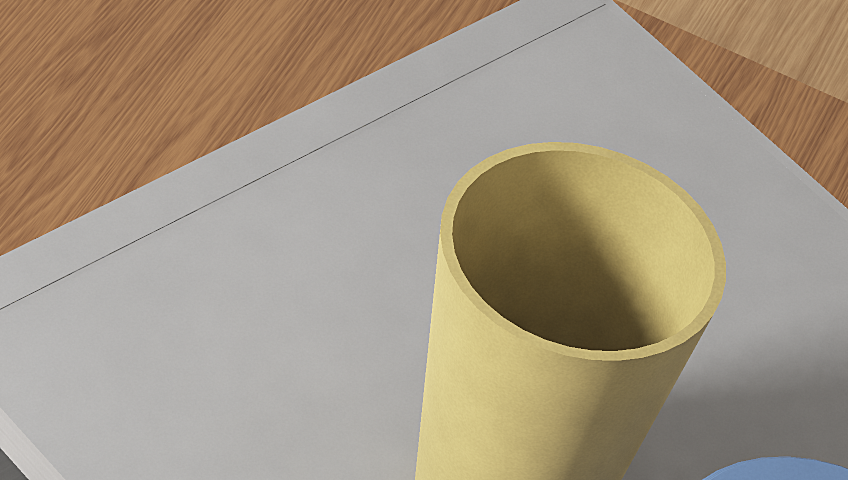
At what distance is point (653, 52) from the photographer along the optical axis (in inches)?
37.92

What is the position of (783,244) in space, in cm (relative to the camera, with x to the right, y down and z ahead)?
(10.8, 0.1, 91.6)

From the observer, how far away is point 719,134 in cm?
94.3

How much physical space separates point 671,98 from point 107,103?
33.04 inches

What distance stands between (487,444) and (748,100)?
1.092 meters

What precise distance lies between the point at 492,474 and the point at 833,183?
1.053 m

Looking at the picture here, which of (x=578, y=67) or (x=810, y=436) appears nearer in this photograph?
(x=810, y=436)

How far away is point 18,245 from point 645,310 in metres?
0.910

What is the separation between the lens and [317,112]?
0.919 metres

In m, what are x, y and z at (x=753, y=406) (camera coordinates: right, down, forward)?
(0.094, 0.048, 0.871)

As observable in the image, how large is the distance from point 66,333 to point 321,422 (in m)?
0.075

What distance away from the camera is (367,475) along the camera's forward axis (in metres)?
0.830

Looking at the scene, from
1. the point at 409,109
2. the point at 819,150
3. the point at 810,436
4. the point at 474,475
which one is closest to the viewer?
the point at 474,475

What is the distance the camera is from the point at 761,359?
883 mm

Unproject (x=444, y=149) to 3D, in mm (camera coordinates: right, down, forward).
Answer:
(6, -27, 919)

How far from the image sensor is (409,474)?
83.3 cm

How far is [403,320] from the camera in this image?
870 mm

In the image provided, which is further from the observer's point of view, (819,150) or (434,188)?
(819,150)

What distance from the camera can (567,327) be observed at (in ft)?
2.689

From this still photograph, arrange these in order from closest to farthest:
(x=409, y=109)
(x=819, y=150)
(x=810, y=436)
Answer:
1. (x=810, y=436)
2. (x=409, y=109)
3. (x=819, y=150)

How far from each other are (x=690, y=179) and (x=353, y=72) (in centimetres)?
88.4

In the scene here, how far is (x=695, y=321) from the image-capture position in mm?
748
